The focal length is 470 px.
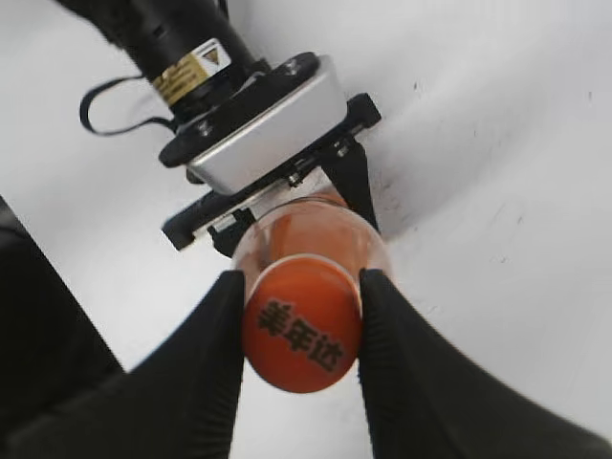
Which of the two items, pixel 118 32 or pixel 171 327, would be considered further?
pixel 171 327

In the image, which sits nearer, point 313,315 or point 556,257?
point 313,315

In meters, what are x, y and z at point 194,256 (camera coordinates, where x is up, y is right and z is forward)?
(-0.033, -0.085, 0.350)

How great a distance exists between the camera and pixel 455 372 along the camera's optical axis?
2.96 inches

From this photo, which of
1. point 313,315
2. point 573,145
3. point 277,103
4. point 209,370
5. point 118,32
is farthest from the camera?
point 573,145

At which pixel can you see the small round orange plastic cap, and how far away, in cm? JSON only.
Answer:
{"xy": [301, 330], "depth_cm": 10.1}

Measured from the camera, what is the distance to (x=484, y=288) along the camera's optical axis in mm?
331

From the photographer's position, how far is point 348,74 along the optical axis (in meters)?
0.331

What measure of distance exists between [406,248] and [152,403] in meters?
0.283

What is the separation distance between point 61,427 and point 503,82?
1.074ft

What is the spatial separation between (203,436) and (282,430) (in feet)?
1.005

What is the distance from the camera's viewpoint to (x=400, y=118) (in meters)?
0.329

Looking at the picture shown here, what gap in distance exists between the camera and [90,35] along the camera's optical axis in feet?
1.142

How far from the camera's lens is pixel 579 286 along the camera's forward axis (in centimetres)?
32.4

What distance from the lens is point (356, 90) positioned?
1.087 ft

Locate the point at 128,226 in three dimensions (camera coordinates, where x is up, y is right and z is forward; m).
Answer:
(-0.010, -0.135, 0.353)

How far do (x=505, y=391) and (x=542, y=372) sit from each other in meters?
0.303

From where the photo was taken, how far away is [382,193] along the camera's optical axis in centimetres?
33.4
